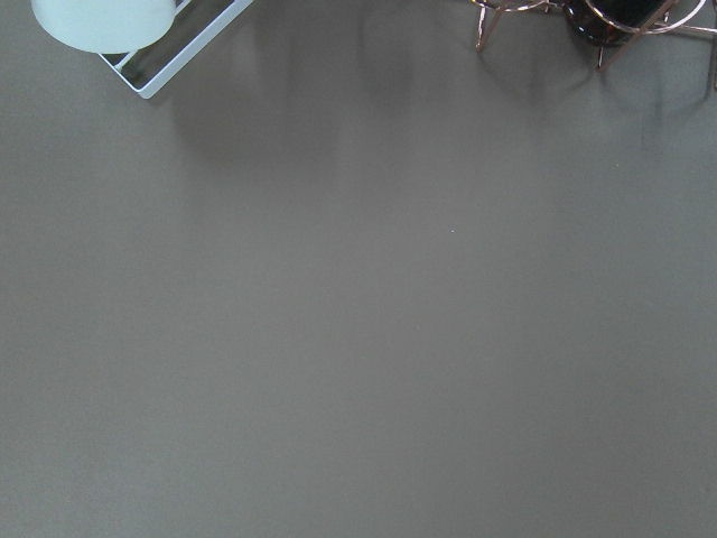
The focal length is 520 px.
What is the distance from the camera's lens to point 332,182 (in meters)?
0.38

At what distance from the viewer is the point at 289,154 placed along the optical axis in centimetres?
37.9

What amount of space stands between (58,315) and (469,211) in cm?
30.5

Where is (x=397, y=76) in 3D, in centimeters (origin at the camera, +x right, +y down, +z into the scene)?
(2.8, -14.3, 38.2)

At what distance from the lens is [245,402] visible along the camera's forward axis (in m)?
0.37

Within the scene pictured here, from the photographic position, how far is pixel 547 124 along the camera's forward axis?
1.246 feet

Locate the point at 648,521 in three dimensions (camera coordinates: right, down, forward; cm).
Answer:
(20.3, 17.6, 36.5)

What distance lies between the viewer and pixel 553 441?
14.49 inches

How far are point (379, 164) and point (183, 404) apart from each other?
22.2 centimetres

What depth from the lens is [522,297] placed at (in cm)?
37.3

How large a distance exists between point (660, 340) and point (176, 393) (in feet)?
1.14

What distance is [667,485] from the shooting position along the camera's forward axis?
0.37m

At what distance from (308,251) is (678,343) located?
273 millimetres

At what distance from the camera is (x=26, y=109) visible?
0.38m

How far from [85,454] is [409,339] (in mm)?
244

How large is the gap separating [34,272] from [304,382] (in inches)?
8.29

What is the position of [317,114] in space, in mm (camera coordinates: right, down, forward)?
(-30, -115, 381)

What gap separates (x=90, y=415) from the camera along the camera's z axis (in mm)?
370
